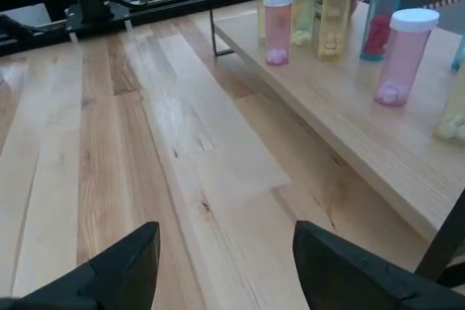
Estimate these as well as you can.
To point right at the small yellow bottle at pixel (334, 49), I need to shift 4.7 inches right and 2.6 inches up.
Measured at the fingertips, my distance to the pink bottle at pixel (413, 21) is 7.8 inches.
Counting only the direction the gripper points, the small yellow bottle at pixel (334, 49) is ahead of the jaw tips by 9.4 inches.
